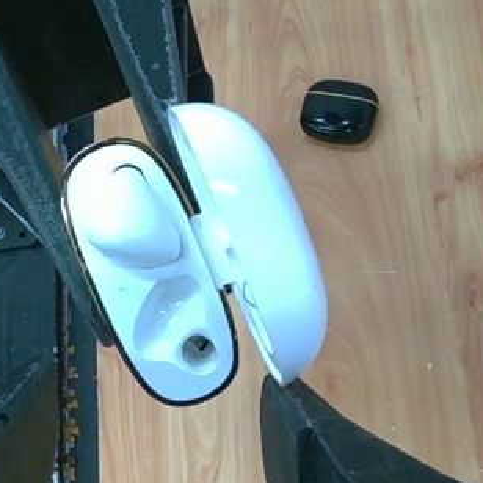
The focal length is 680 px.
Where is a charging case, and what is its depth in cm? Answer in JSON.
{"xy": [179, 246], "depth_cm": 12.3}
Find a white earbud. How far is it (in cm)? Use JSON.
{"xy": [124, 223], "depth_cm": 12.0}
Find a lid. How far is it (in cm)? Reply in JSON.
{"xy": [248, 226], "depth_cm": 11.2}
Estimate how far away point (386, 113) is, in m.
0.488
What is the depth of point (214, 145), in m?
0.113
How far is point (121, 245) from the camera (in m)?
0.120
